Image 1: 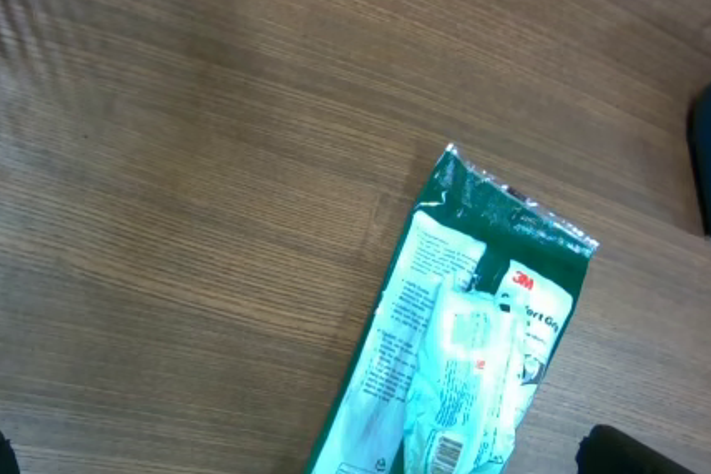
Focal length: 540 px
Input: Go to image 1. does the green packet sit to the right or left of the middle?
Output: right
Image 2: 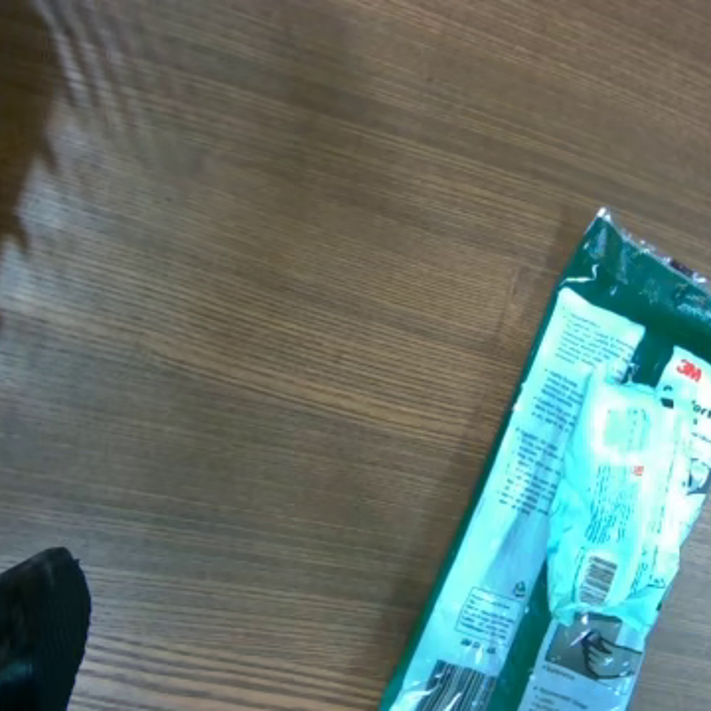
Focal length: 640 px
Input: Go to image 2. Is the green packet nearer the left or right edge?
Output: right
